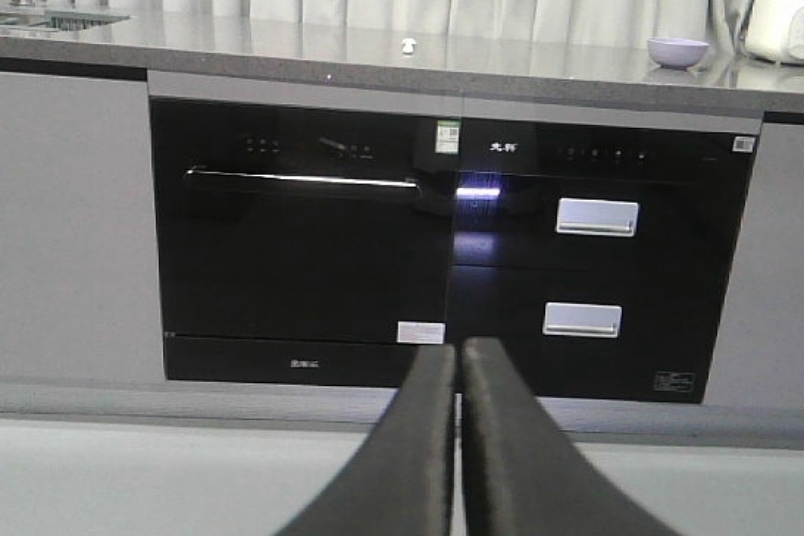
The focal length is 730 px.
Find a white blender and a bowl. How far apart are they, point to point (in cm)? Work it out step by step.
White blender: at (798, 21), depth ≈ 177.1 cm
Bowl: at (673, 53), depth ≈ 157.1 cm
Offset in the image plane ≈ 37.6 cm
Depth offset = 177.1 - 157.1 = 20.0 cm
Straight-line distance = sqrt(offset in the image plane^2 + depth offset^2) = sqrt(37.6^2 + 20.0^2) = 42.6 cm
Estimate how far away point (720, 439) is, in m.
1.694
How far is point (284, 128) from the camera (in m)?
1.401
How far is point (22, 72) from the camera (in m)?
1.338
